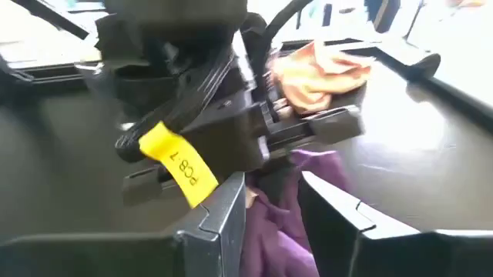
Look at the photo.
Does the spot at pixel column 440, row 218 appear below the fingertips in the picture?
Yes.
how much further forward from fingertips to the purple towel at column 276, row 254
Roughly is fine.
Approx. 4 centimeters.
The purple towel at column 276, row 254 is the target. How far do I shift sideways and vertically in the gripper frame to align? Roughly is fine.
It's 1 centimeter right and 8 centimeters down in the gripper's frame.
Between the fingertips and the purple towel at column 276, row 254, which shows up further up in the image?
In the image, the fingertips appear further up.
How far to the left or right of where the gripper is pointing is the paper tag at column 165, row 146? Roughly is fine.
Looks like 5 centimeters left.
